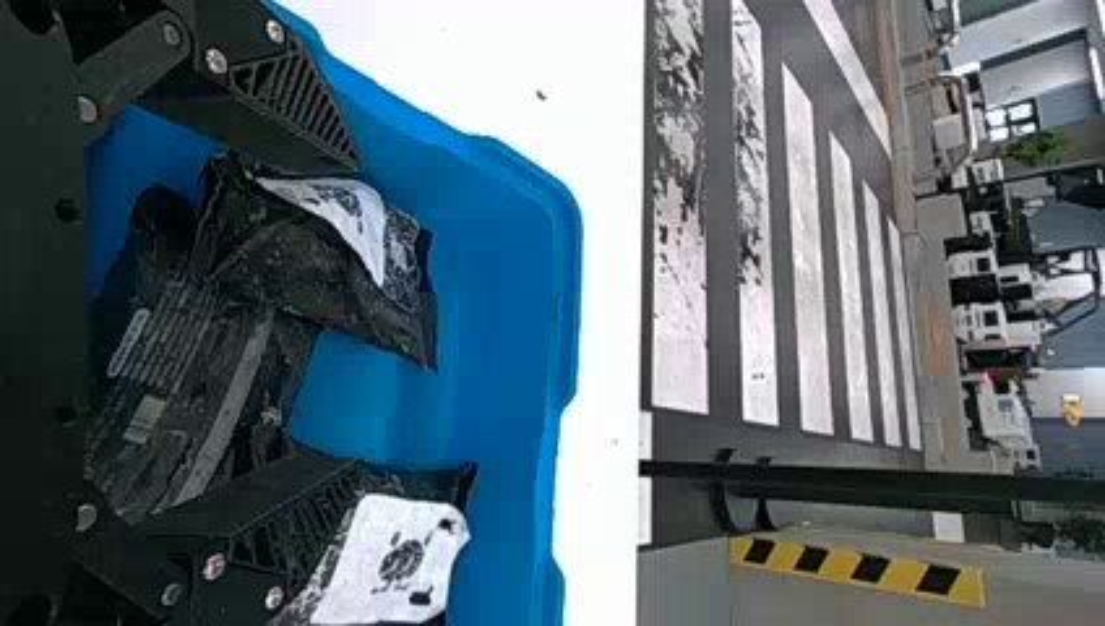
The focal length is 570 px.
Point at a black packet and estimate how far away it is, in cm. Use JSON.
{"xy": [277, 256], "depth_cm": 20.8}
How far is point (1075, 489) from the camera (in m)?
1.029
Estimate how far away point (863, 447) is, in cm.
384.5
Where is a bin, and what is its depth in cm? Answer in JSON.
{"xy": [384, 410], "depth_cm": 29.6}
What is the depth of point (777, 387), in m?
2.759
